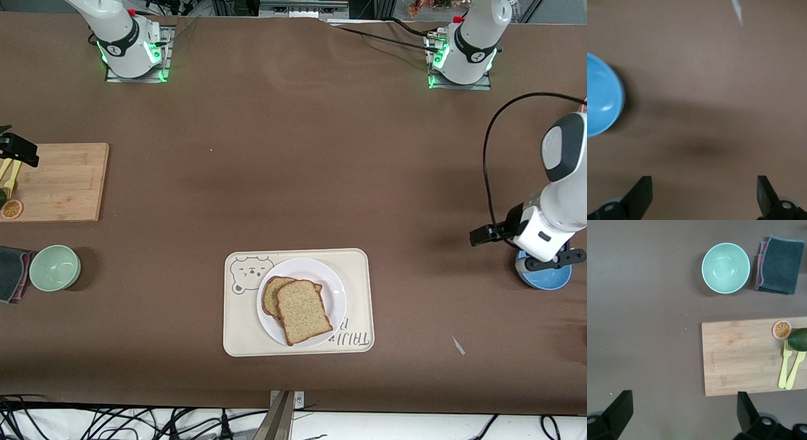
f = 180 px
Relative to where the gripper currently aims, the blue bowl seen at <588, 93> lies 9 inches to the left and 3 inches up.
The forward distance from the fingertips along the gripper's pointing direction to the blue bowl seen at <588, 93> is 6 inches.
